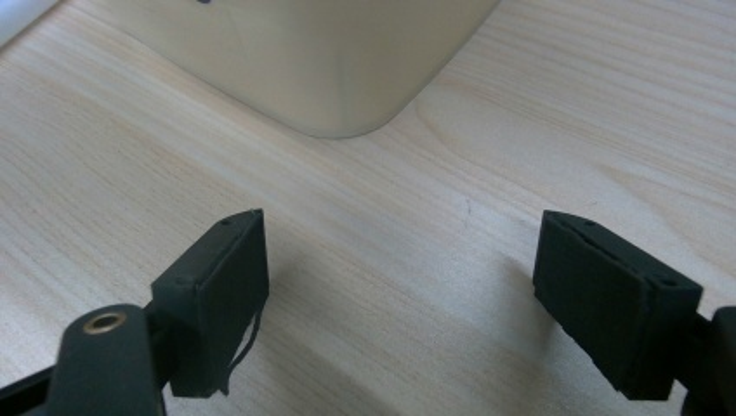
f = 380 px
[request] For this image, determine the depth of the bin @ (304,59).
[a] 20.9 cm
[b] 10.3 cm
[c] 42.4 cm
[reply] b
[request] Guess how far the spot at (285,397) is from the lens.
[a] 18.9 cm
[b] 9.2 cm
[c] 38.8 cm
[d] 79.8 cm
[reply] b
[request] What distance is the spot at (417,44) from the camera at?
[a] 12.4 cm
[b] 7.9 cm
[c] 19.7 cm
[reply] a
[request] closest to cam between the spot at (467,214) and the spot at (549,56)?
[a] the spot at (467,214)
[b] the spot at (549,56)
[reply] a
